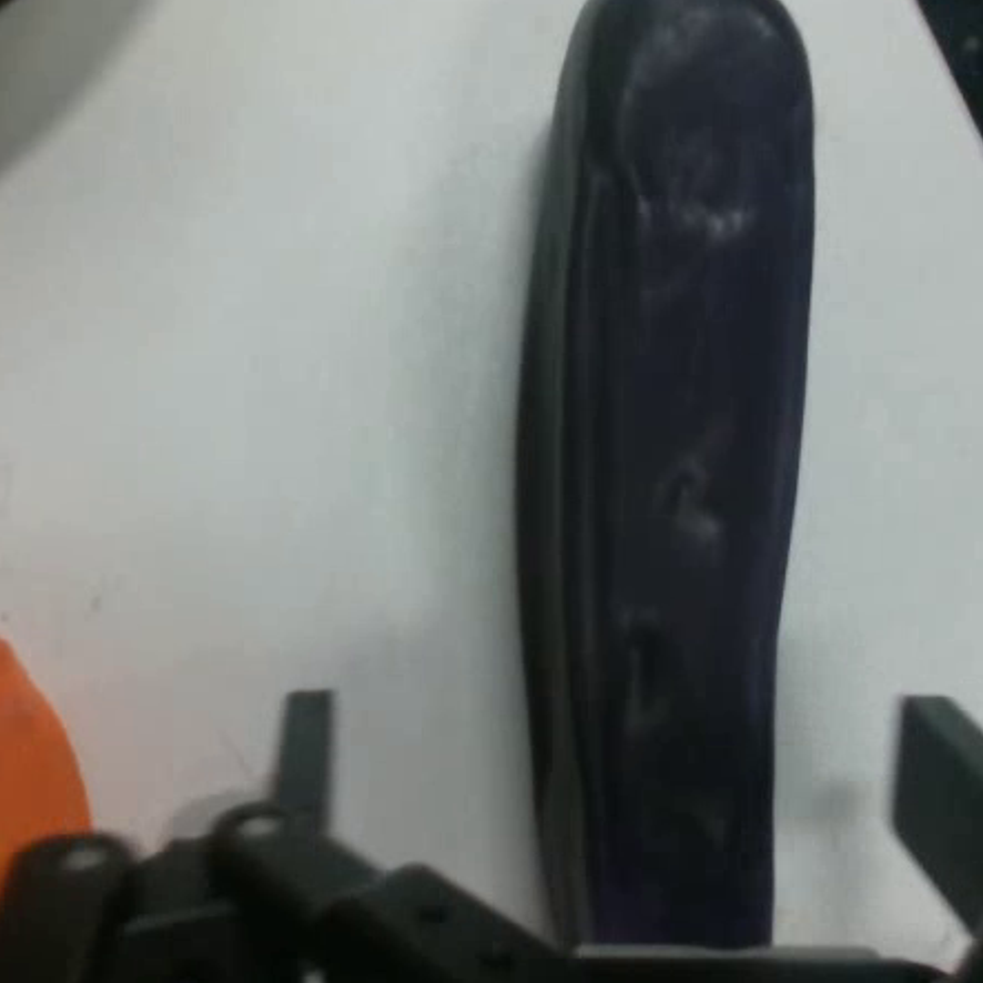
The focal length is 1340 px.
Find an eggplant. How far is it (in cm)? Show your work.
Location: (666, 451)
Edge pixels: (518, 446), (797, 463)
Size in the image = sqrt((797 - 518)^2 + (463 - 446)^2) = 280 px
Real size ≈ 4.3 cm
Distance from the camera = focal length * real size / size in the image = 1340 * 4.3 / 280 = 20.6 cm
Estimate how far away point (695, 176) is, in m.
0.197
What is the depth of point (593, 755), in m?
0.190
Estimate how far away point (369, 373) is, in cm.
22.6
